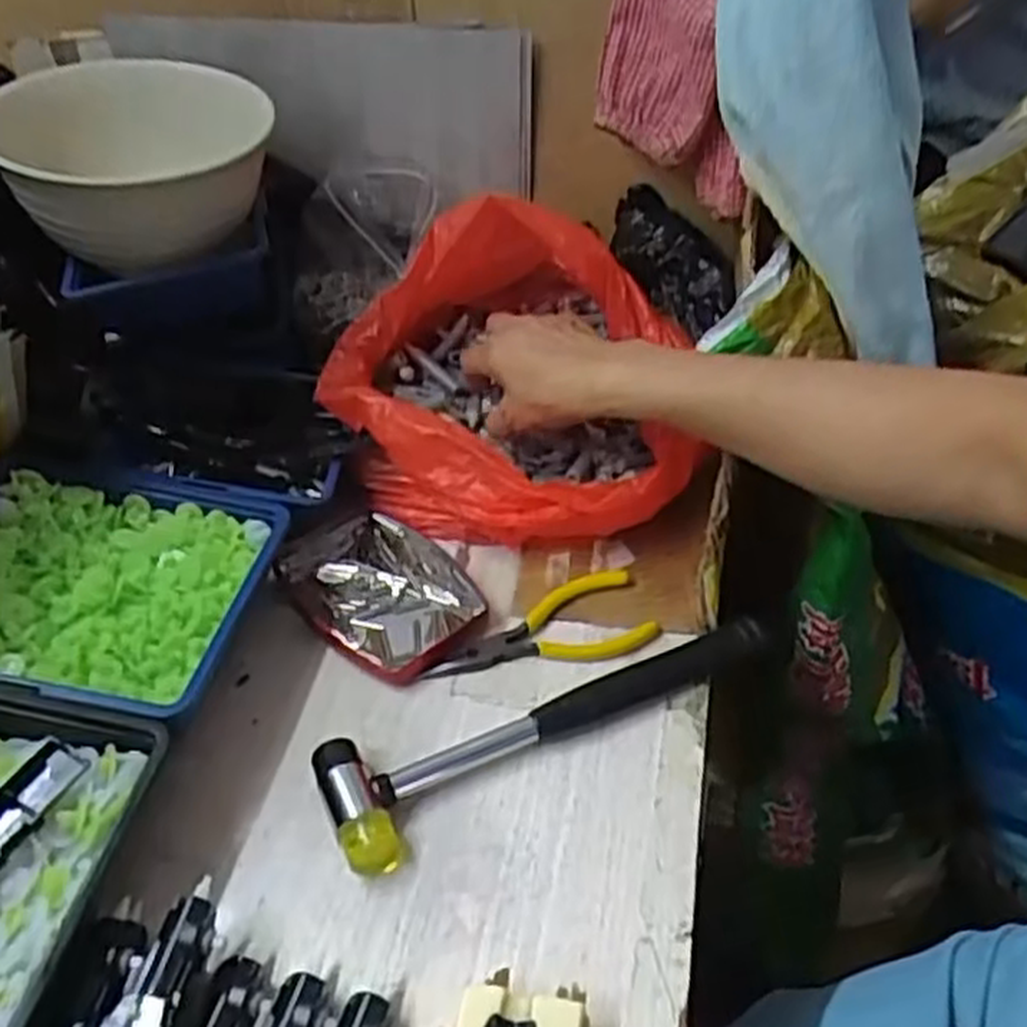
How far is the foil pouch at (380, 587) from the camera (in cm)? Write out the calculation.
Edges: (316, 529), (448, 652)
Actual size across the view ≈ 10.0 cm
Size in the image = √((448 - 316)² + (652 - 529)²) = 180 px
Focal length ≈ 960 px
Depth = focal length × actual size / size in the image = 960 × 10.0 / 180 = 53.3 cm
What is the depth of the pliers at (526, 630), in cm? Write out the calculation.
Edges: (422, 677), (660, 627)
Actual size across the view ≈ 12.9 cm
Size in the image = √((660 - 422)² + (677 - 627)²) = 243 px
Depth = focal length × actual size / size in the image = 960 × 12.9 / 243 = 51.0 cm
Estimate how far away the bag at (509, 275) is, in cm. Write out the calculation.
Edges: (336, 345), (688, 345)
Actual size across the view ≈ 21.5 cm
Size in the image = 688 - 336 = 352 px
Depth = focal length × actual size / size in the image = 960 × 21.5 / 352 = 58.6 cm
